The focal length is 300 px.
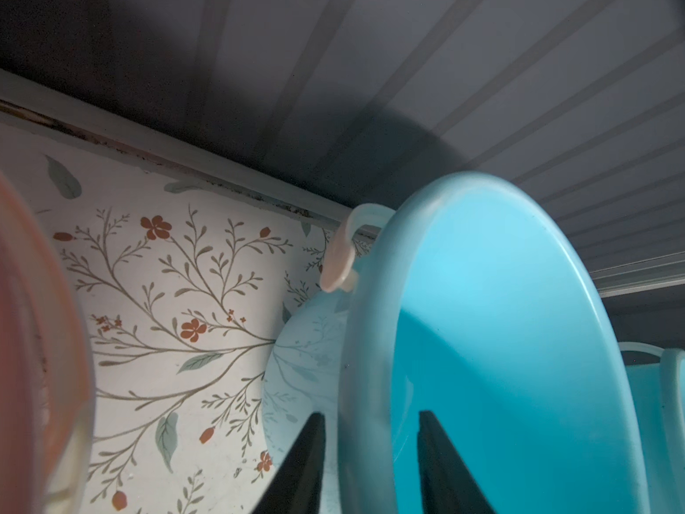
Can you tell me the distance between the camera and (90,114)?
23.5 cm

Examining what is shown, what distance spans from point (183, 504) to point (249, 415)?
2.27 inches

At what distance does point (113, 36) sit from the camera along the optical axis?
0.647ft

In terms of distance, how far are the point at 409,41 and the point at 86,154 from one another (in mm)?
227

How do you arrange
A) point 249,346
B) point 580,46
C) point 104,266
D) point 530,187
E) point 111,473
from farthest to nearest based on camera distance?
1. point 530,187
2. point 249,346
3. point 104,266
4. point 111,473
5. point 580,46

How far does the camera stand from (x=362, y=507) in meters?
0.07

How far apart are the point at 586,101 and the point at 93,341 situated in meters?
0.36

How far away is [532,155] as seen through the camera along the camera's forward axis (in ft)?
0.80

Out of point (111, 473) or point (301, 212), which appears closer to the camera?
point (111, 473)

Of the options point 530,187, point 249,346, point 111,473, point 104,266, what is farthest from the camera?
point 530,187

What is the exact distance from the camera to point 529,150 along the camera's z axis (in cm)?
24.0

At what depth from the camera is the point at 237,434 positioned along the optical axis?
0.22 metres

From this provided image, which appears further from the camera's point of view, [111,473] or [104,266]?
[104,266]

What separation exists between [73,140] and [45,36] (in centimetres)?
5.7

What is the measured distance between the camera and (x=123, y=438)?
0.634ft

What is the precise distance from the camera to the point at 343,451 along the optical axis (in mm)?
74

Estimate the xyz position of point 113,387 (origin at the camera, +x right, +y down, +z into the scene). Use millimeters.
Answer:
(-140, 76, 197)

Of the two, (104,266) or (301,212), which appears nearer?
(104,266)

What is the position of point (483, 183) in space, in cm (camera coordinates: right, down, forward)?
(6.8, -3.3, 13.7)

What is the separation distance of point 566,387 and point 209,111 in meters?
0.32

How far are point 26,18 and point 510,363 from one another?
0.37 m

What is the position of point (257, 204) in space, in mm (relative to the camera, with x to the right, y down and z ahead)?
(-76, -45, 279)

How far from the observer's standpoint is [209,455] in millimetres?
212
